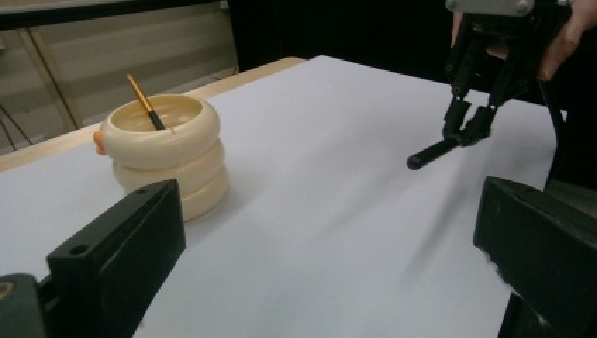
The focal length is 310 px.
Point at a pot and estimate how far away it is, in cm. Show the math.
Position in the image: (165, 154)
Opposite edges: (115, 167), (223, 149)
Size in pixels = √((223 - 115)² + (167 - 149)²) = 109 px
True size ≈ 9.5 cm
Distance = focal length · true size / size in pixels = 310 · 9.5 / 109 = 27.0 cm
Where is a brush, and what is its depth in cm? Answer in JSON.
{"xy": [144, 102], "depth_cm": 29.2}
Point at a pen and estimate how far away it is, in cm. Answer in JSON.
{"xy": [431, 154], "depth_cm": 24.0}
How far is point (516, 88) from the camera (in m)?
0.252
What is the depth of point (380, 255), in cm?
26.8
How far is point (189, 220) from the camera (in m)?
0.302
